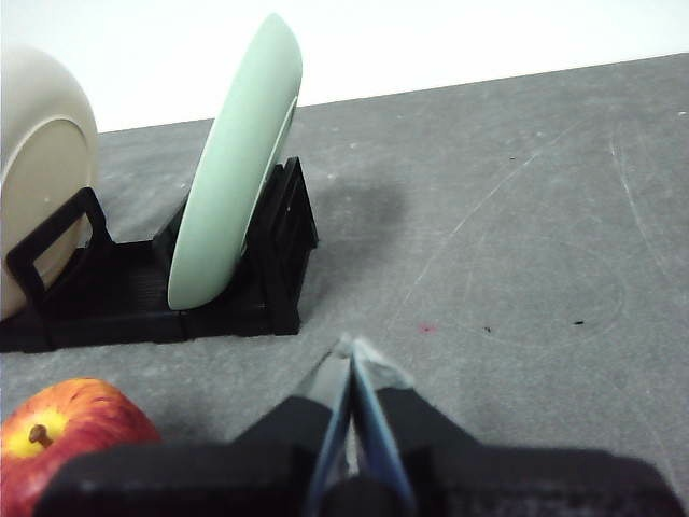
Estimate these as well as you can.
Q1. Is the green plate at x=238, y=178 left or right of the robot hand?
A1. left

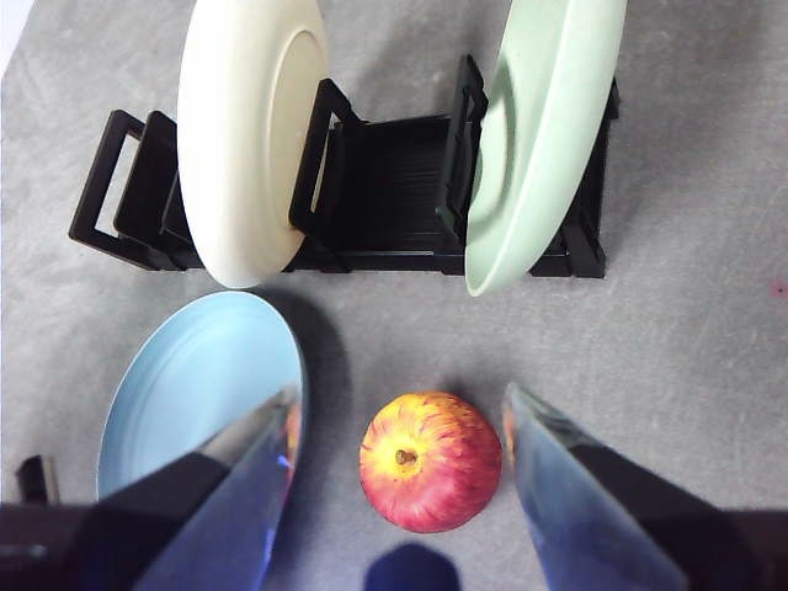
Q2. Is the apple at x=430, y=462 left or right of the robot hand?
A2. right

